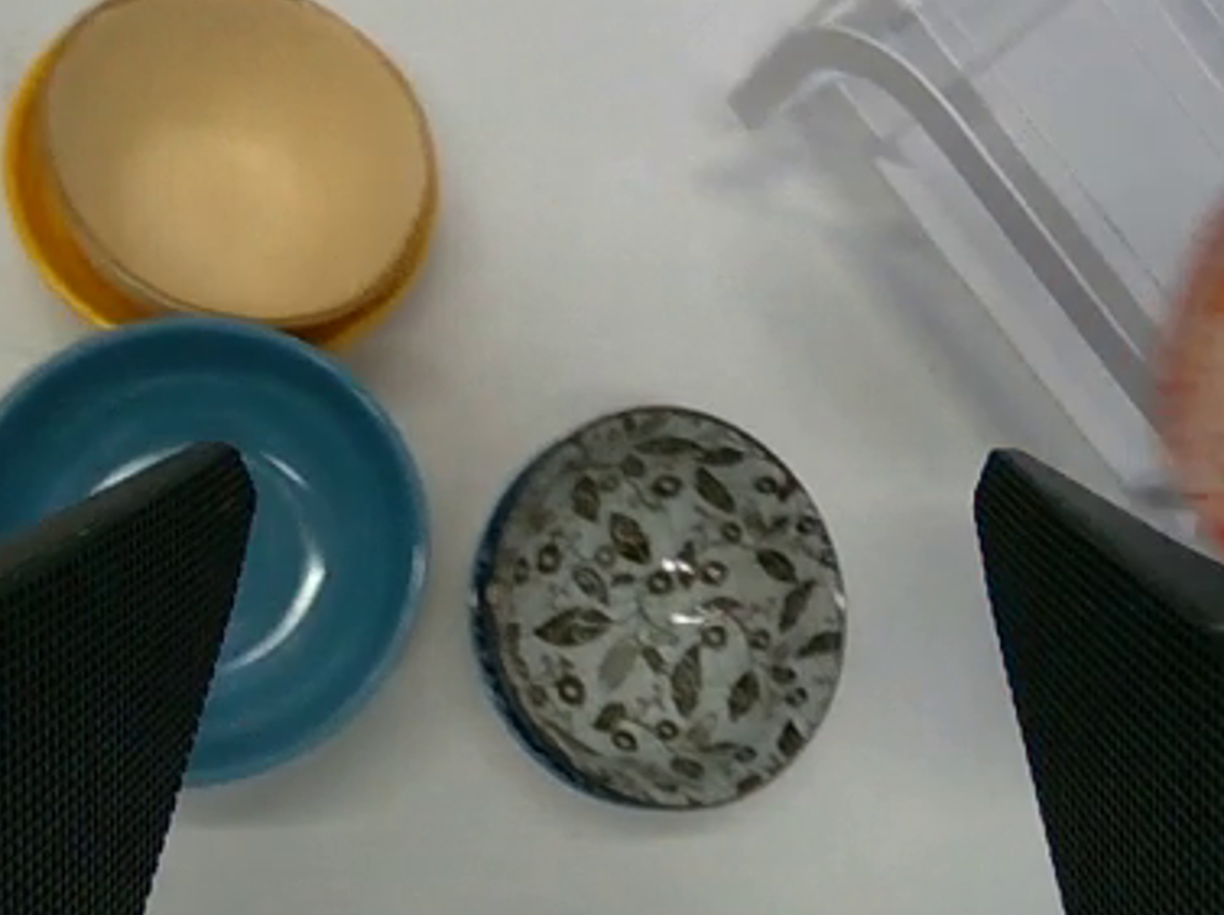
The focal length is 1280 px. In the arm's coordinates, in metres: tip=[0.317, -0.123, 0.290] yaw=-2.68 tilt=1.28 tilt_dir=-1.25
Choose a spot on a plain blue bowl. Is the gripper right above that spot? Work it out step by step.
Plain blue bowl: pixel (332, 562)
Where the gripper would land: (299, 656)
Offset right in the picture ≈ 0.006 m
Offset up in the picture ≈ 0.026 m
Picture right, in the arm's axes = (cos(yaw), sin(yaw)) = (cos(-2.68), sin(-2.68)) = (-0.895, -0.445)
Picture up, in the arm's axes = (-sin(yaw), cos(yaw)) = (0.445, -0.895)
Move = offset right · picture right + offset up · picture up = 0.006 · (-0.895, -0.445) + 0.026 · (0.445, -0.895) = (0.006, -0.026) m
New position = tip + move = (0.317, -0.123) + (0.006, -0.026) = (0.323, -0.149) m
Length of the move = √(0.006² + (-0.026)²) = 0.027 m
Lined up (within 0.02 m)? 0.027 ≥ 0.02, so no
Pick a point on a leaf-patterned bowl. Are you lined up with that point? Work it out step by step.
Leaf-patterned bowl: pixel (657, 585)
Where the gripper would land: (299, 656)
Offset right in the picture ≈ 0.118 m
Offset up in the picture ≈ 0.032 m
Picture right, in the arm's axes = (cos(yaw), sin(yaw)) = (cos(-2.68), sin(-2.68)) = (-0.895, -0.445)
Picture up, in the arm's axes = (-sin(yaw), cos(yaw)) = (0.445, -0.895)
Move = offset right · picture right + offset up · picture up = 0.118 · (-0.895, -0.445) + 0.032 · (0.445, -0.895) = (-0.091, -0.081) m
New position = tip + move = (0.317, -0.123) + (-0.091, -0.081) = (0.226, -0.204) m
Length of the move = √((-0.091)² + (-0.081)²) = 0.122 m
Lined up (within 0.02 m)? 0.122 ≥ 0.02, so no
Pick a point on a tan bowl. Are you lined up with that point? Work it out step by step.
Tan bowl: pixel (241, 147)
Where the gripper would land: (299, 656)
Offset right in the picture ≈ -0.032 m
Offset up in the picture ≈ 0.163 m
Picture right, in the arm's axes = (cos(yaw), sin(yaw)) = (cos(-2.68), sin(-2.68)) = (-0.895, -0.445)
Picture up, in the arm's axes = (-sin(yaw), cos(yaw)) = (0.445, -0.895)
Move = offset right · picture right + offset up · picture up = -0.032 · (-0.895, -0.445) + 0.163 · (0.445, -0.895) = (0.101, -0.132) m
New position = tip + move = (0.317, -0.123) + (0.101, -0.132) = (0.418, -0.255) m
Length of the move = √(0.101² + (-0.132)²) = 0.166 m
Lined up (within 0.02 m)? 0.166 ≥ 0.02, so no
